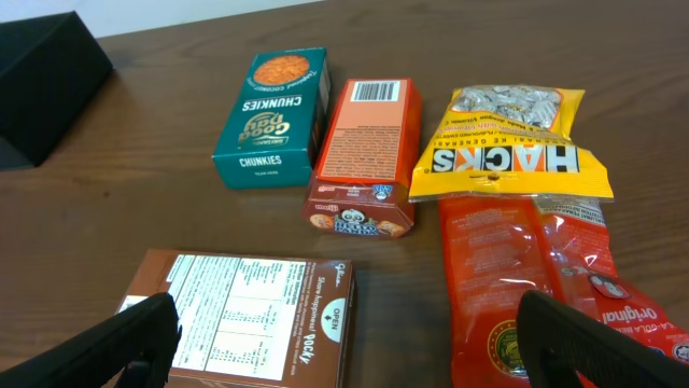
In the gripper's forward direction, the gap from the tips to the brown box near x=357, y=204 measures 0.14 m.
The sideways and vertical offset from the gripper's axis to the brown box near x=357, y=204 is 0.01 m to the right and 0.03 m down.
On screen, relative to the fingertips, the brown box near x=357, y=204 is higher.
